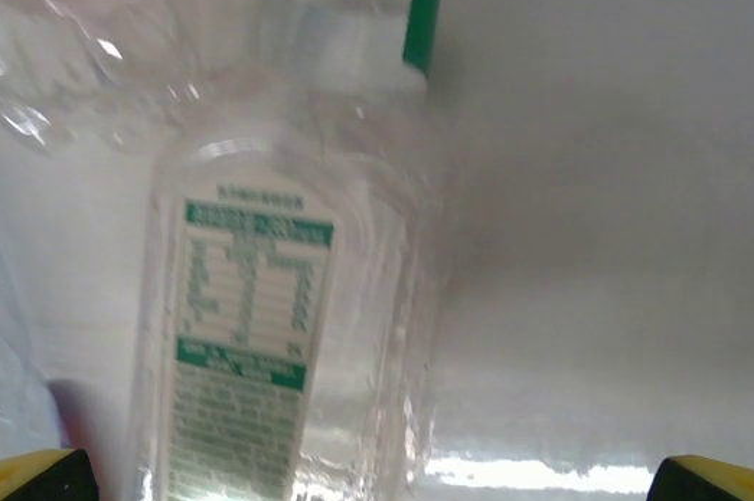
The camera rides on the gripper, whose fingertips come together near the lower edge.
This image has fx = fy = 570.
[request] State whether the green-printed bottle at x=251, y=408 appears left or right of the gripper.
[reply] left
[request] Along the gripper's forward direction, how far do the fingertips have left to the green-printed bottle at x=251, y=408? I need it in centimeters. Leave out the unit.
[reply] 1.3
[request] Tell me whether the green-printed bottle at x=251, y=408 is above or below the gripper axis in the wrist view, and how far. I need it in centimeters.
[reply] up by 0.4
